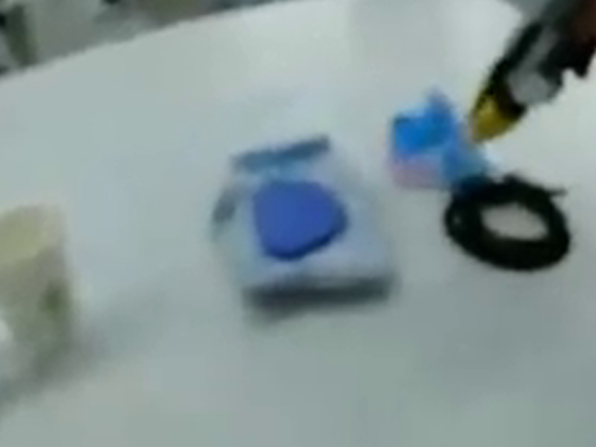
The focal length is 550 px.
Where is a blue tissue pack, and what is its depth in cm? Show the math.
Pixel: (294, 224)
Endpoints: (216, 238), (370, 207)
Size in pixels = √((370 - 216)² + (238 - 207)²) = 157 px
Physical size ≈ 12.4 cm
Distance = focal length · physical size / size in pixels = 550 · 12.4 / 157 = 43.4 cm
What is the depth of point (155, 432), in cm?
28.6
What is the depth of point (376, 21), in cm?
106.1
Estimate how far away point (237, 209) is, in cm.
44.8
